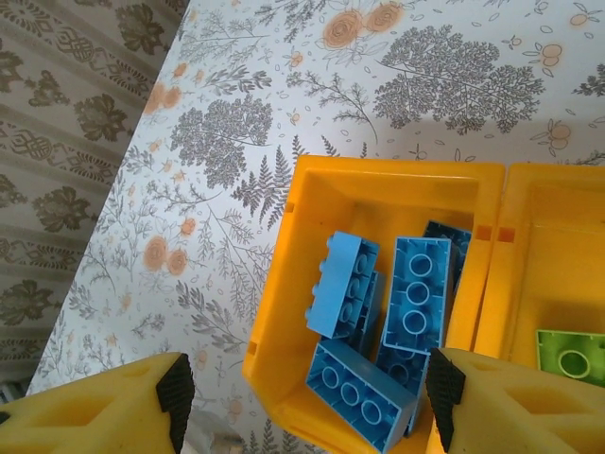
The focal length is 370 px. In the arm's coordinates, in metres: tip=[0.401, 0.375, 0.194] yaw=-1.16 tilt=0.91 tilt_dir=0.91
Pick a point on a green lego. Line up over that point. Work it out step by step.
Green lego: at (572, 357)
Where the gripper would land: (452, 356)
Gap right in the image ≈ 0.063 m
Gap up in the image ≈ -0.001 m
Image right, in the arm's axes = (cos(yaw), sin(yaw)) = (cos(-1.16), sin(-1.16)) = (0.399, -0.917)
Image up, in the arm's axes = (-sin(yaw), cos(yaw)) = (0.917, 0.399)
Move = gap right × image right + gap up × image up = 0.063 × (0.399, -0.917) + (-0.001) × (0.917, 0.399) = (0.024, -0.058) m
New position = tip + move = (0.401, 0.375) + (0.024, -0.058) = (0.425, 0.317) m
Length of the move = √(0.024² + (-0.058)²) = 0.063 m
Lined up before moving (within 0.02 m)? 0.063 ≥ 0.02, so no
